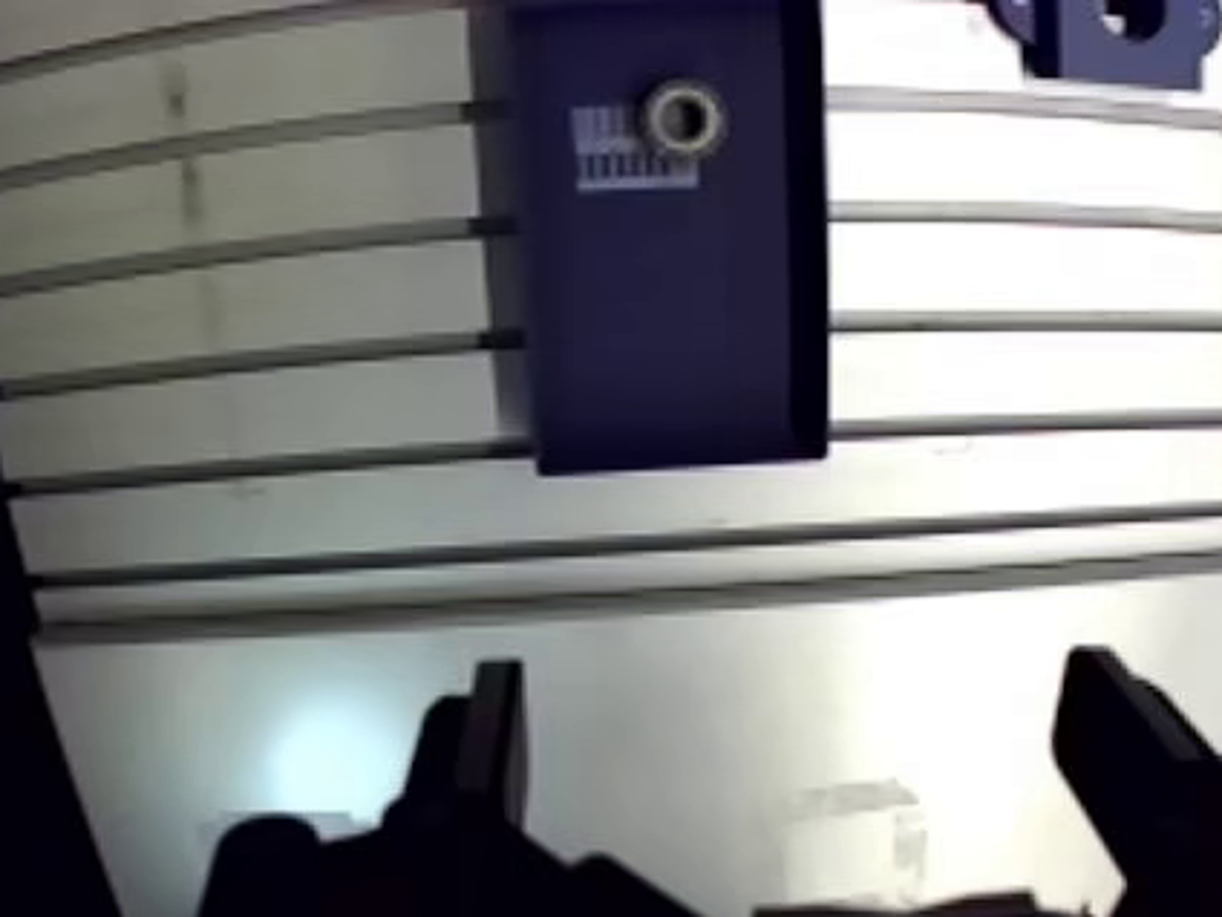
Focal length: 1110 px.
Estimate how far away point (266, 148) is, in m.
0.435
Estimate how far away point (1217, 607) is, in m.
0.528
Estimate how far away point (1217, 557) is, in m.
0.526
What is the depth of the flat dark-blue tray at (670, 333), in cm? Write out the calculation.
True size ≈ 12.7 cm
Edges: (520, 238), (826, 229)
Apparent size = √((826 − 520)² + (238 − 229)²) = 306 px
Distance = focal length × true size / apparent size = 1110 × 12.7 / 306 = 46.1 cm
